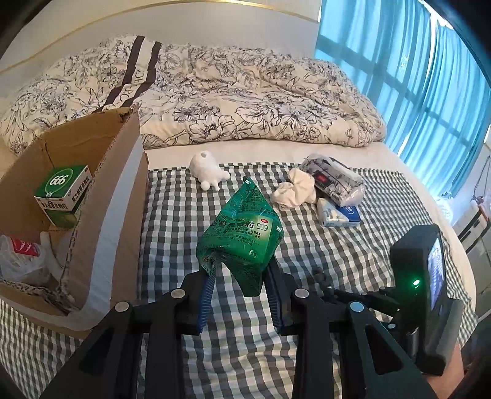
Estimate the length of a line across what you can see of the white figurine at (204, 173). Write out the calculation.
Physical size ≈ 4.7 cm
Opposite edges: (197, 180), (217, 162)
Size in the image = √((217 − 197)² + (180 − 162)²) = 27 px
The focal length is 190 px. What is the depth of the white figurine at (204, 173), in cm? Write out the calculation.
Depth = focal length × physical size ÷ size in the image = 190 × 4.7 ÷ 27 = 33.1 cm
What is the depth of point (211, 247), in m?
0.097
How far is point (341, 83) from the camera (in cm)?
56.8
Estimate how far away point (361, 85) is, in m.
1.076
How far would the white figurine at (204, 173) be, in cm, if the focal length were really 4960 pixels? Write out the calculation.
Depth = focal length × physical size ÷ size in the image = 4960 × 4.7 ÷ 27 = 863.4 cm
